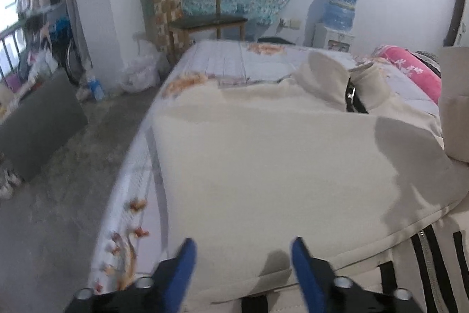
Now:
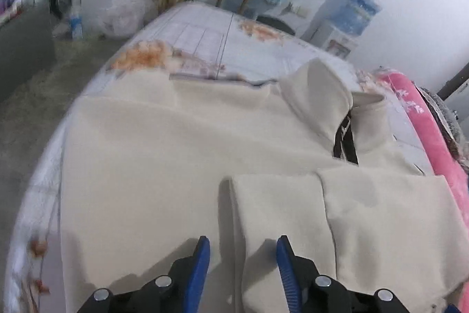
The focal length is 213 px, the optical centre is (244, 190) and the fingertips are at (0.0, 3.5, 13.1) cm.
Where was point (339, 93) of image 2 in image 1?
[336, 68]
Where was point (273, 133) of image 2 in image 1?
[299, 107]
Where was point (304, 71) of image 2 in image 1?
[306, 62]
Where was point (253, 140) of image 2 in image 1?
[287, 111]
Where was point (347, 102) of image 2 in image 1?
[344, 73]
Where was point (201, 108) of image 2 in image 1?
[243, 102]
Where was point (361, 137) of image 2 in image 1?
[367, 98]
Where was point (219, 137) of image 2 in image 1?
[263, 113]
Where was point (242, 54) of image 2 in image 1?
[259, 67]
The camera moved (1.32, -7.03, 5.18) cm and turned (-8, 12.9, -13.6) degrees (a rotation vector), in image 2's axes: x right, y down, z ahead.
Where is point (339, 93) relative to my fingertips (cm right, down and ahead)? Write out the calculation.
In image 1: (336, 68)
Lens distortion: too large to triangulate
Estimated depth ~ 18.8 cm
Right of the camera ~ 9.8 cm
Down from the camera ~ -10.0 cm
From the fingertips = (right, down, depth) - fingertips = (9.8, -10.0, 18.8) - (0.0, 3.5, 13.1) = (9.8, -13.5, 5.7) cm
Between the fingers? no
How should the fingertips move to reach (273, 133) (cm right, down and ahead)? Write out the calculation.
In image 1: (299, 107)
Lens distortion: too large to triangulate
Estimated depth ~ 18.0 cm
Right of the camera = (x - centre x) * depth / focal length = (273 - 244) * 18.0 / 213 = 2.5 cm
Down from the camera = (y - centre y) * depth / focal length = (133 - 190) * 18.0 / 213 = -4.8 cm
From the fingertips = (right, down, depth) - fingertips = (2.5, -4.8, 18.0) - (0.0, 3.5, 13.1) = (2.5, -8.3, 4.9) cm
Between the fingers? no
